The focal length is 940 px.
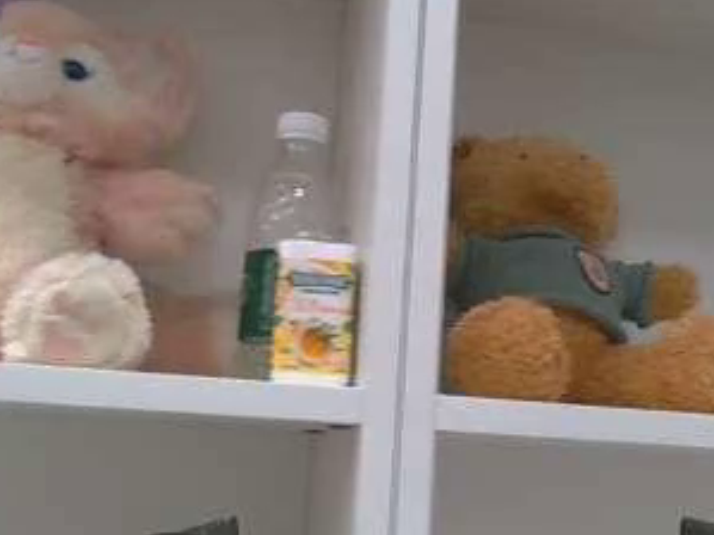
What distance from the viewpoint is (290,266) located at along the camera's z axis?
0.508m

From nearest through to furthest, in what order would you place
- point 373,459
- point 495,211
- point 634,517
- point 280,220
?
point 373,459 < point 280,220 < point 495,211 < point 634,517

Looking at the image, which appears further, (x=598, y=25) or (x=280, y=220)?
(x=598, y=25)

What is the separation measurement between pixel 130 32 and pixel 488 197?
29.9 centimetres

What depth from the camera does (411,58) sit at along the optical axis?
506 millimetres

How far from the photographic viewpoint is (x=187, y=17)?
737mm

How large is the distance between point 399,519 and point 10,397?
7.63 inches

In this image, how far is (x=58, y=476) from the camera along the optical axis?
2.184 ft

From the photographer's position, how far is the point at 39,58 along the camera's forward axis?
589mm

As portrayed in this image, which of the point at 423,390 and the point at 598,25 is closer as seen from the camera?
the point at 423,390

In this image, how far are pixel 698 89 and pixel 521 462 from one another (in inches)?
13.97

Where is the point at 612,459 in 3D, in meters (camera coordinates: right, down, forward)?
(0.203, 0.153, 0.725)

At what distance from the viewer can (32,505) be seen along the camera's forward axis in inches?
25.98

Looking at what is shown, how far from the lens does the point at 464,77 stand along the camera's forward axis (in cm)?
76.3

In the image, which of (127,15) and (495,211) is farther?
(127,15)

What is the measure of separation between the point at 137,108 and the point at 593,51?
1.258ft

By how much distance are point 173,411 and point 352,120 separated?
9.84 inches

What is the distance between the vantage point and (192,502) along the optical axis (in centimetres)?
67.6

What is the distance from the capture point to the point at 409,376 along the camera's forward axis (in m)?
0.473

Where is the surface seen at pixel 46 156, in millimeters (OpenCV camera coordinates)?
(-188, -67, 586)

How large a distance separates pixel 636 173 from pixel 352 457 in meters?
0.407

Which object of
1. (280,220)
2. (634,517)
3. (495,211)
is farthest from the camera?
(634,517)

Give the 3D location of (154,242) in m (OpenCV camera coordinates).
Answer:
(-0.124, -0.015, 0.587)
